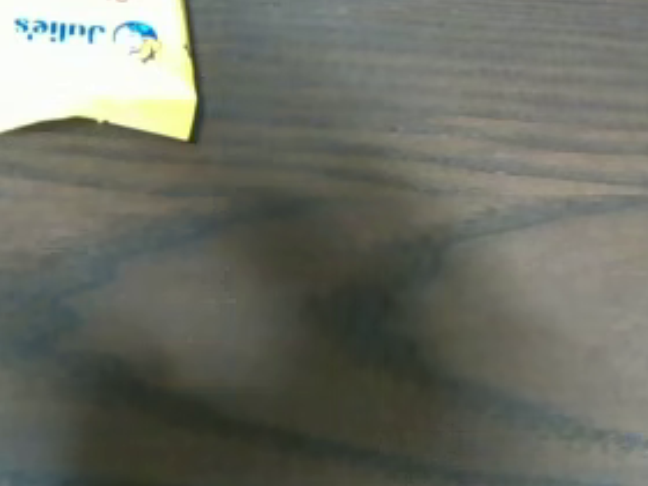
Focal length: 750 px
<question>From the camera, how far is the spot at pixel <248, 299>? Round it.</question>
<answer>0.21 metres</answer>
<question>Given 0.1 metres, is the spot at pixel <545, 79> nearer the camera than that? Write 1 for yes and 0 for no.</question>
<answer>0</answer>
